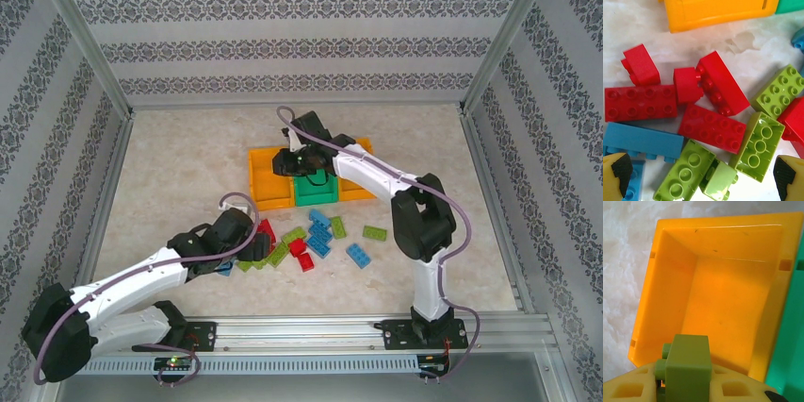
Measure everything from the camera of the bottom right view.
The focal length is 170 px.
You're trying to reach the green bin located at 803,331. Move left or right? Answer in JSON.
Answer:
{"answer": "right"}
How far from the tips of my gripper is the lime brick located at 687,369, in inches? Answer in JSON.
Answer:
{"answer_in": 1.0}
How much further along its pointing direction must the tool tip go to reach the level of the green bin located at 803,331, in inches? Answer in JSON.
Answer:
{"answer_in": 2.6}
